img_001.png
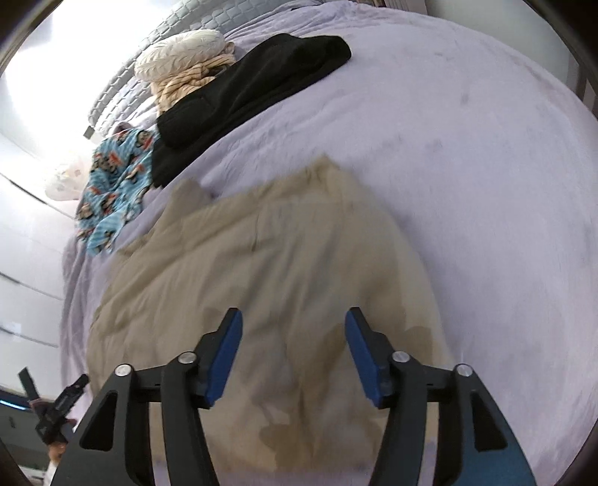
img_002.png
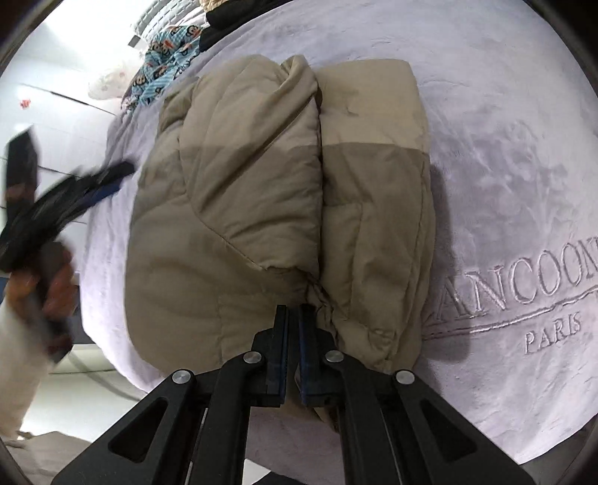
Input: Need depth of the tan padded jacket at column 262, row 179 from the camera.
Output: 12 centimeters.
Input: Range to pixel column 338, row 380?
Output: 6 centimeters.
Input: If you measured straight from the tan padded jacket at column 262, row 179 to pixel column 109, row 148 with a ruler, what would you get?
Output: 122 centimeters.
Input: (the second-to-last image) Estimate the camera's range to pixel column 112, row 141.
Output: 49 centimeters.
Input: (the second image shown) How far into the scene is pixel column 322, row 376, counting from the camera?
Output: 7 centimeters.
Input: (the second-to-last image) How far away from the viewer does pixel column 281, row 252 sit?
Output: 17 centimeters.
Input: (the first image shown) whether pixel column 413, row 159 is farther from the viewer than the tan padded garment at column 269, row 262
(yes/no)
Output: Yes.
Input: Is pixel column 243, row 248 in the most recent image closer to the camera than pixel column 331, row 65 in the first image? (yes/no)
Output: Yes.
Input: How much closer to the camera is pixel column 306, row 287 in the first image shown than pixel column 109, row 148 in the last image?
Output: 63 centimeters.
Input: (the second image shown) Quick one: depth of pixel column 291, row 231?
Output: 11 centimeters.
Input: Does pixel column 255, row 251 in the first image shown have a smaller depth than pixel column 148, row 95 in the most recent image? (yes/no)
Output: Yes.
